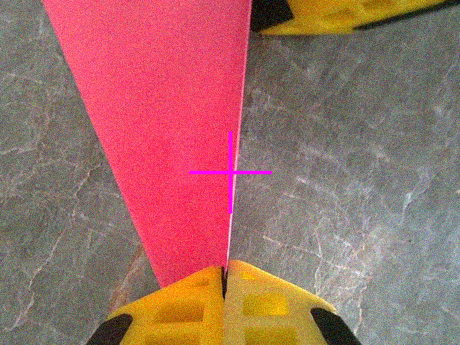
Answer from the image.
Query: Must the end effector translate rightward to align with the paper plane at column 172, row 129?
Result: no
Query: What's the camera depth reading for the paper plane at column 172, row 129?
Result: The paper plane at column 172, row 129 sits about 11 centimetres away.
